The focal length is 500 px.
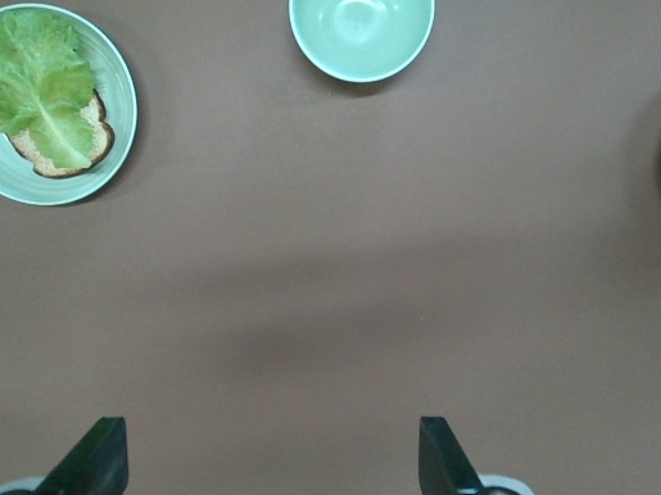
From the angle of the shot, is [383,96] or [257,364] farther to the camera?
[257,364]

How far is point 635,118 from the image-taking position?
536 mm

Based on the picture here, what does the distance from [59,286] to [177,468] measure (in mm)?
253

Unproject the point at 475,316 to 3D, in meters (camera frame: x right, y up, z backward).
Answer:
(0.161, -0.076, -0.564)

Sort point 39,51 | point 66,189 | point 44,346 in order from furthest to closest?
1. point 44,346
2. point 66,189
3. point 39,51

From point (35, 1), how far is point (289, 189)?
0.326 m

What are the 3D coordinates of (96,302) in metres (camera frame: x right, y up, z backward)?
(-0.261, -0.061, -0.543)

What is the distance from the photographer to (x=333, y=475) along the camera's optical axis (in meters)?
0.588

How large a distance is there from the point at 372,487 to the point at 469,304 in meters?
0.246

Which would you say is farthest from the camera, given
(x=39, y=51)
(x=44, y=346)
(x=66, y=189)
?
(x=44, y=346)

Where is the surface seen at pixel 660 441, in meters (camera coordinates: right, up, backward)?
(0.383, -0.226, -0.597)

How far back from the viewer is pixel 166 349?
0.555 m

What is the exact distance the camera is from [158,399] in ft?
1.850

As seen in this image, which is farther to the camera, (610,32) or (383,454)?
(383,454)

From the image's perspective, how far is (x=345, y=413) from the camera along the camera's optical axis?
1.890ft

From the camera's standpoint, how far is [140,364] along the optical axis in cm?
55.6

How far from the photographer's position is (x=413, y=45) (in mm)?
476

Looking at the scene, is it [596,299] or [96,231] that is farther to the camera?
[596,299]

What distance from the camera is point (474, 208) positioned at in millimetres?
544

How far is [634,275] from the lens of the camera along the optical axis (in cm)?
56.4

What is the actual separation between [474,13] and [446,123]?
0.114 meters

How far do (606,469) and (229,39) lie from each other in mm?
649

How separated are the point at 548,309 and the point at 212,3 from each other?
1.606 ft
